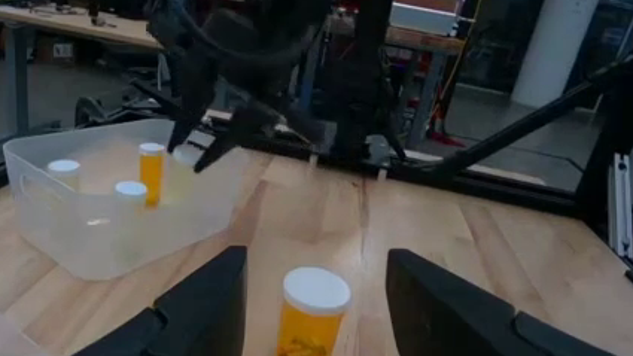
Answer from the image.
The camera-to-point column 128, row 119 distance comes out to 774 millimeters.
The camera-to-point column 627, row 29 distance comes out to 4737 millimeters.
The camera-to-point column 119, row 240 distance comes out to 378 millimeters.
